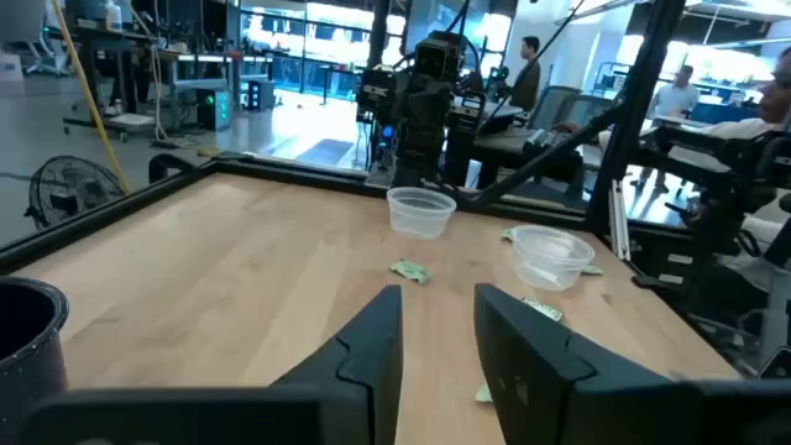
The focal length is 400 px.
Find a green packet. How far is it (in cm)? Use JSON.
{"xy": [404, 267], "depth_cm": 50.9}
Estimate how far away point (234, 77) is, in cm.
454.4
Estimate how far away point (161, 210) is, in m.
0.56
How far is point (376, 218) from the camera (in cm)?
65.7
